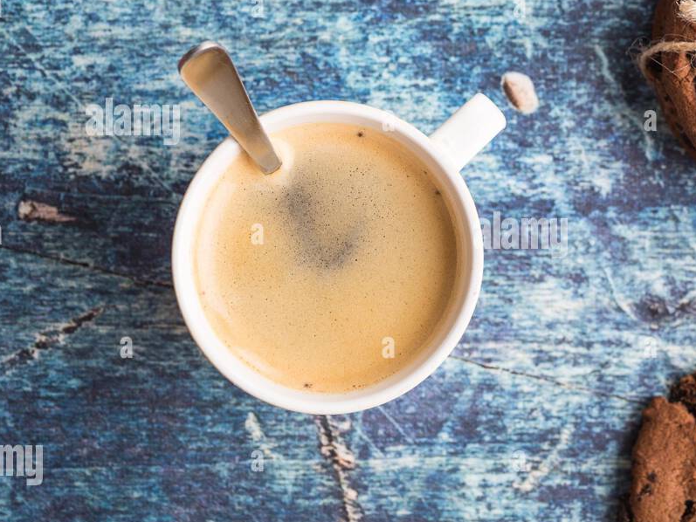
The white coffee cup is approximately 7.2 cm in width.
The estimated depth of the metal spoon from the camera is 30.6 cm.
Relative to the camera, the white coffee cup sits at a depth of 32.7 cm.
